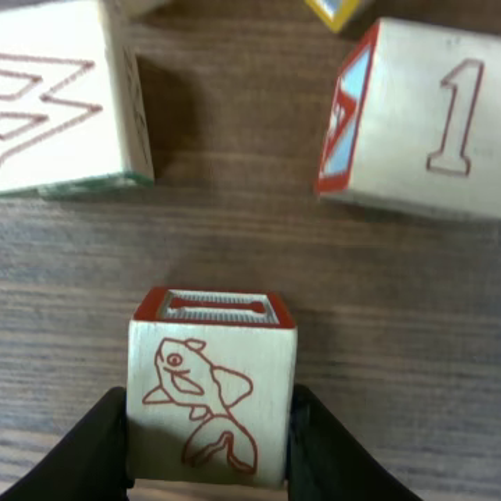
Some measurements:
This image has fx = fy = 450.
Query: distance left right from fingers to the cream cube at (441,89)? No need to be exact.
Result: right 0.04 m
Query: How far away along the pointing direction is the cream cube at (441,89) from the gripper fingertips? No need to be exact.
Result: 0.01 m
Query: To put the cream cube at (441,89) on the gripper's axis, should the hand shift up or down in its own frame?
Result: up
